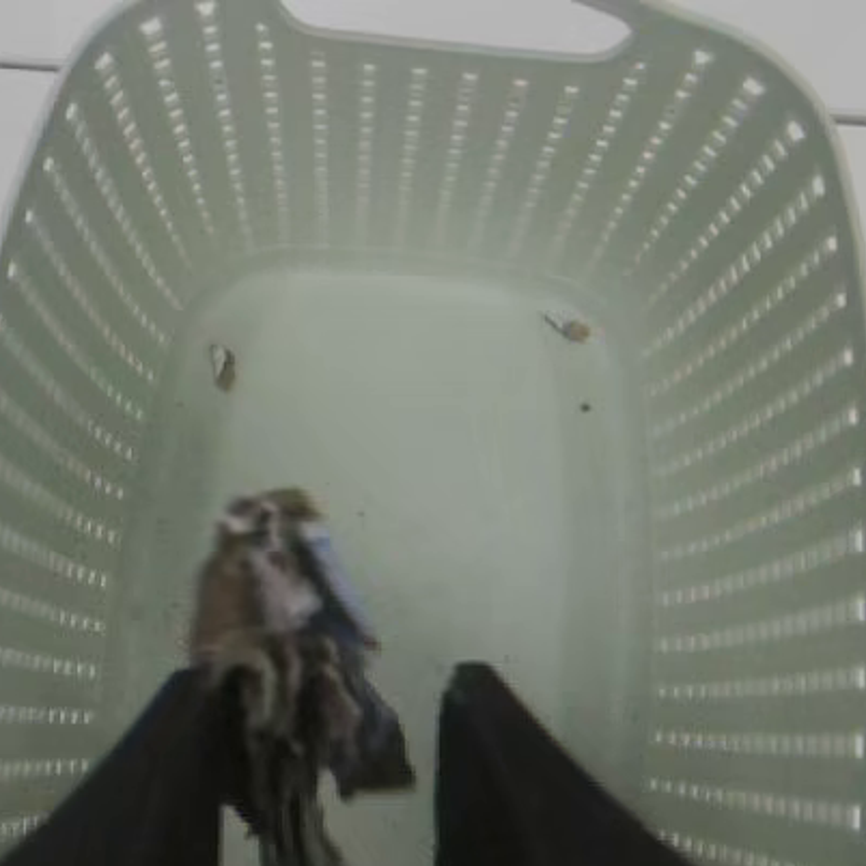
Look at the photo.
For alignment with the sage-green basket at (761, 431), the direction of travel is right.
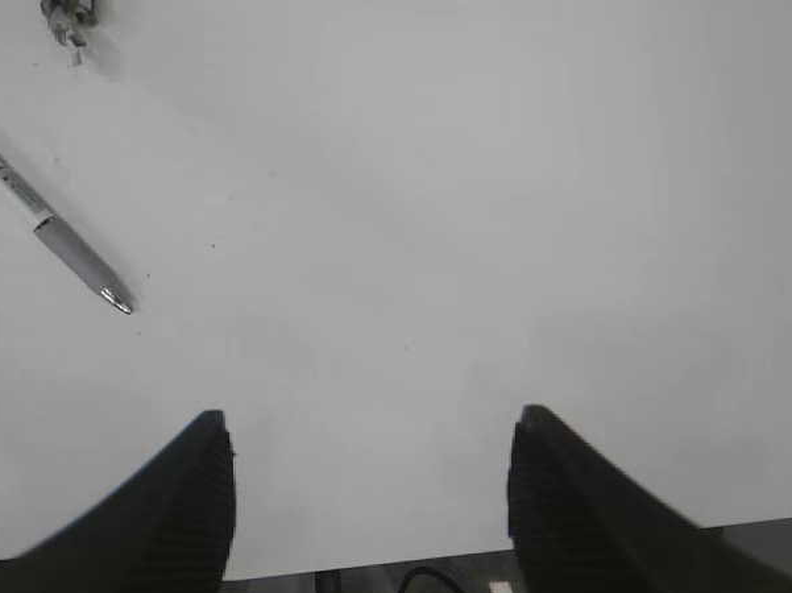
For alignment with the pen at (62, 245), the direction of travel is left.
